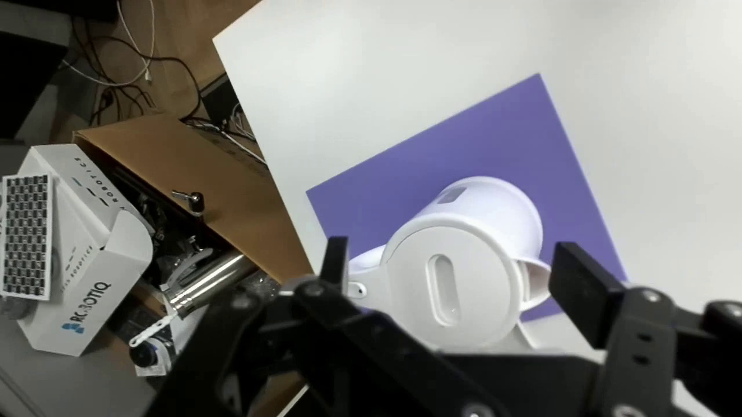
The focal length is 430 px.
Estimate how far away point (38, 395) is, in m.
1.043
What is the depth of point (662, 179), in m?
0.428
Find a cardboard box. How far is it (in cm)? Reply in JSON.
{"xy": [101, 242], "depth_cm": 96.7}
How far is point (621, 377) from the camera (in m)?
0.078
